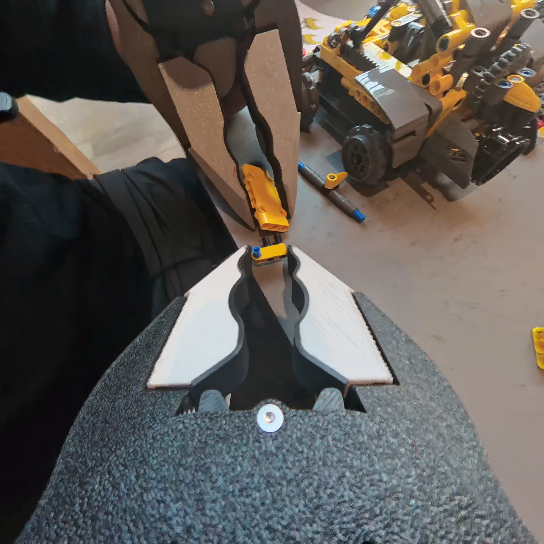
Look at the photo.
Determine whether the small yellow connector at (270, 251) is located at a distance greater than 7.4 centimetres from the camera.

Yes.

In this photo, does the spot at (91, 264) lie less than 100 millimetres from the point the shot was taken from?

No.

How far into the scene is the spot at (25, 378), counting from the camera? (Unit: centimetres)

14.9 centimetres.

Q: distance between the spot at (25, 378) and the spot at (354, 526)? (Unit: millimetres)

208 millimetres.

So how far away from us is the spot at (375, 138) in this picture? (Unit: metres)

0.147 metres.

